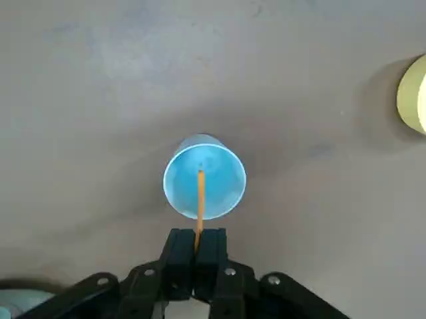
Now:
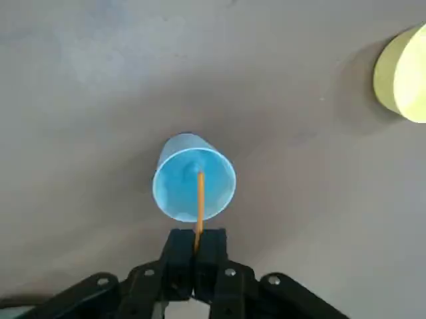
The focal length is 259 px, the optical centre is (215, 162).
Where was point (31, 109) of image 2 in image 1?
[60, 98]
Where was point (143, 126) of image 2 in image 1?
[161, 124]
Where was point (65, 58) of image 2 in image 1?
[97, 54]
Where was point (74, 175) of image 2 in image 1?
[90, 165]
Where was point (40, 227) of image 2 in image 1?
[52, 214]
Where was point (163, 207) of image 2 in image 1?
[171, 201]
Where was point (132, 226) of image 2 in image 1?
[140, 225]
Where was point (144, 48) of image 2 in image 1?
[170, 49]
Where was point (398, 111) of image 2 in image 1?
[423, 132]
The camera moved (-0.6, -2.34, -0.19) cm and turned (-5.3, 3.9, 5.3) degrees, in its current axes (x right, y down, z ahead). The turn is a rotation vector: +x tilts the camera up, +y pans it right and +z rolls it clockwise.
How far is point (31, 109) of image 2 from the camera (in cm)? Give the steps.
In image 1: (60, 98)
Lens distortion: small
Corrected for the turn = (60, 98) rotated by (5.3, -3.9, -5.3) degrees = (24, 85)
Shift in y = 85 - 109 = -24 px
Pixels from centre = 85 - 162 = -77 px
Depth = (focal length · move down - pixels from centre · move ahead) / shift = (259 · (-2.34) - (-77) · (-0.19)) / (-24) = (-606.06 - 14.63) / (-24) = -620.69 / (-24) = 25.9 cm
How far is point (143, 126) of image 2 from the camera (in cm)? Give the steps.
In image 1: (161, 124)
Lens distortion: small
Corrected for the turn = (161, 124) rotated by (5.3, -3.9, -5.3) degrees = (137, 104)
Shift in y = 104 - 126 = -22 px
Pixels from centre = 104 - 162 = -58 px
Depth = (focal length · move down - pixels from centre · move ahead) / shift = (259 · (-2.34) - (-58) · (-0.19)) / (-22) = (-606.06 - 11.02) / (-22) = -617.08 / (-22) = 28.0 cm
